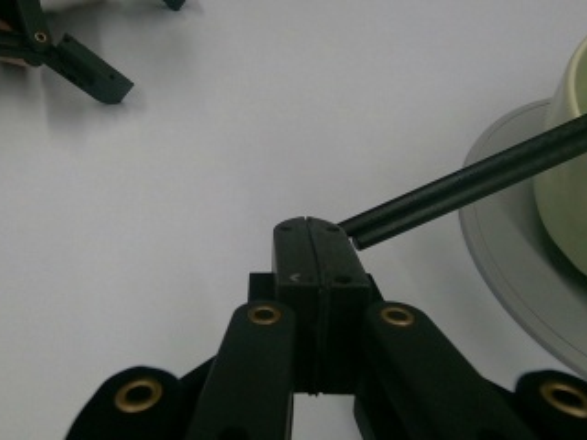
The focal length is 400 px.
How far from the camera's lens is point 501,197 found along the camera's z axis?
7.47 inches

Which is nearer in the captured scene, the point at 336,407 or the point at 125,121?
the point at 336,407

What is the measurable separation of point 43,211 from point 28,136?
0.183 feet

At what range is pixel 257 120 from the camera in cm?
21.9

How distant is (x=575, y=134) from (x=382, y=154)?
110 mm

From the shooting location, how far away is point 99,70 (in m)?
0.203

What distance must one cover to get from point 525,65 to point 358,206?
0.144 meters

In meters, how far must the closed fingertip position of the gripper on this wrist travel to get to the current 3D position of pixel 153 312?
0.085

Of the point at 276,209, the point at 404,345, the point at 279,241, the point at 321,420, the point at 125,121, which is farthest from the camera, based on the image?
the point at 125,121

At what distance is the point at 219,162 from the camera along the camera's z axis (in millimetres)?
204

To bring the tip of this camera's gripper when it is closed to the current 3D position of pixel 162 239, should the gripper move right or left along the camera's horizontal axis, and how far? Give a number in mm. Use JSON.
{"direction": "left", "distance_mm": 61}

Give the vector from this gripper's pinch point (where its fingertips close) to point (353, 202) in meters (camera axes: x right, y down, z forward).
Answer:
(0.027, -0.015, 0.079)

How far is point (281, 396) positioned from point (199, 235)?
0.138 meters

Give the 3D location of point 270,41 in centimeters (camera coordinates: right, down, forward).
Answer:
(-1.5, -11.5, 25.4)

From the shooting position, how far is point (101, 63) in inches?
8.05

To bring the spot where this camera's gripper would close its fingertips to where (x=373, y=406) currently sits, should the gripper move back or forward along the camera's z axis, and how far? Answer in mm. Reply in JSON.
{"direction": "back", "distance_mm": 44}

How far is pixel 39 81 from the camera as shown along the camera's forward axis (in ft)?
0.775

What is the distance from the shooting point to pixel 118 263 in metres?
0.174

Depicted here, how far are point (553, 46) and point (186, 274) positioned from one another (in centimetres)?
25.3

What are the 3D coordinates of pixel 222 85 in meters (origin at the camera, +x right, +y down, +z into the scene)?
(-0.042, -0.080, 0.234)

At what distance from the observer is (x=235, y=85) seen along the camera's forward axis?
23.3 cm

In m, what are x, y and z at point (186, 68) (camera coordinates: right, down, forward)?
(-0.066, -0.094, 0.242)

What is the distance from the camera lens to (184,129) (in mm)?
216

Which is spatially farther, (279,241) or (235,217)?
(235,217)

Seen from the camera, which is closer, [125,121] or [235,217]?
[235,217]

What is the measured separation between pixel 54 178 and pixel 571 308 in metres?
0.241

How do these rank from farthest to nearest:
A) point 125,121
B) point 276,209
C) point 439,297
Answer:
point 125,121
point 276,209
point 439,297
